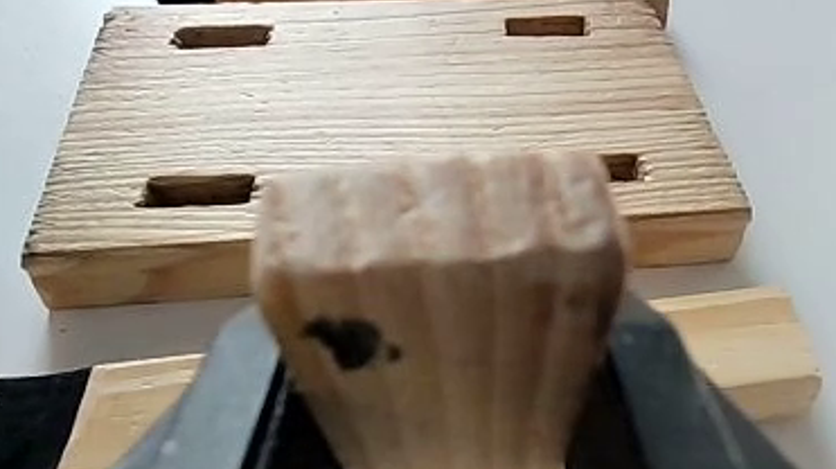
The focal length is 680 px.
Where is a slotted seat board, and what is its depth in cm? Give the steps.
Pixel: (201, 102)
Edge pixels: (54, 161), (704, 116)
Span in the image = √((704 - 54)² + (161 - 116)²) = 652 px
Physical span ≈ 22.1 cm
Depth = focal length × physical span / span in the image = 680 × 22.1 / 652 = 23.0 cm
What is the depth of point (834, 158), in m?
0.273
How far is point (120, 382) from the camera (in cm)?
18.3
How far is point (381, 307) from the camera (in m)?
0.062
